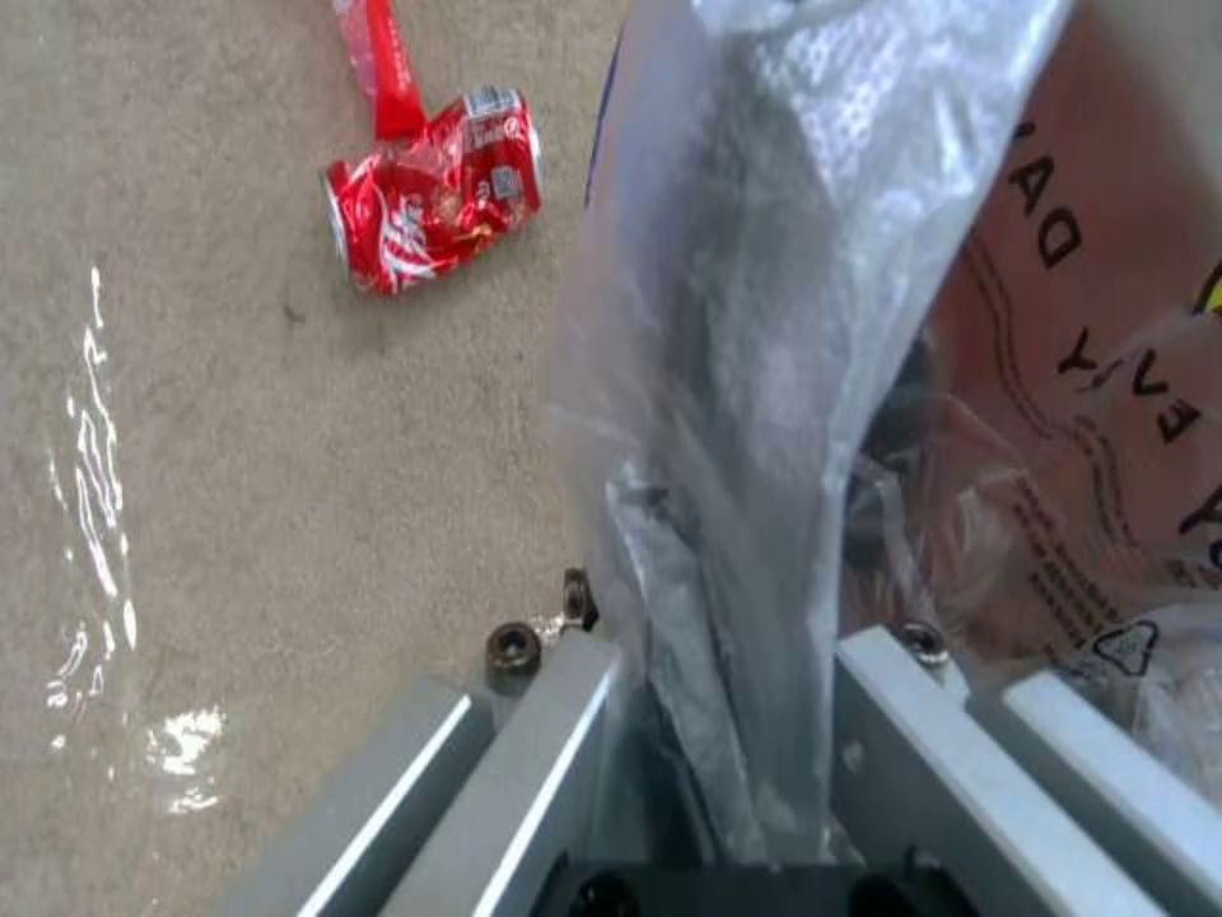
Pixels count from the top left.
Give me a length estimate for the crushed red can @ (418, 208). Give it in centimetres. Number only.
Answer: 13.1
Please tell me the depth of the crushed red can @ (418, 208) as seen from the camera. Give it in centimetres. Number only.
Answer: 37.6
